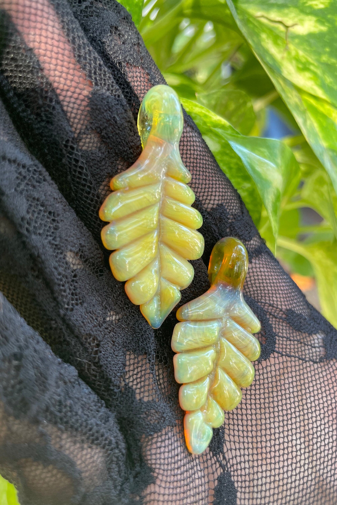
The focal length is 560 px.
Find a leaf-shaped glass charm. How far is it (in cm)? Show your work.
Position in the image: (154, 212)
Edge pixels: (150, 323), (160, 85)
Apparent size = √((160 - 150)² + (323 - 85)²) = 238 px
Physical size ≈ 5.8 cm
Depth = focal length · physical size / apparent size = 560 · 5.8 / 238 = 13.6 cm
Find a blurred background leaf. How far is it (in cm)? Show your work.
Position in the image: (253, 160)
Edge pixels: (184, 98), (282, 199)
Apparent size = √((282 - 184)² + (199 - 98)²) = 141 px
Physical size ≈ 4.2 cm
Depth = focal length · physical size / apparent size = 560 · 4.2 / 141 = 16.7 cm
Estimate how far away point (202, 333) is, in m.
0.14
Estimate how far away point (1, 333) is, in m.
0.11
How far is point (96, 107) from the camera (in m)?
0.13
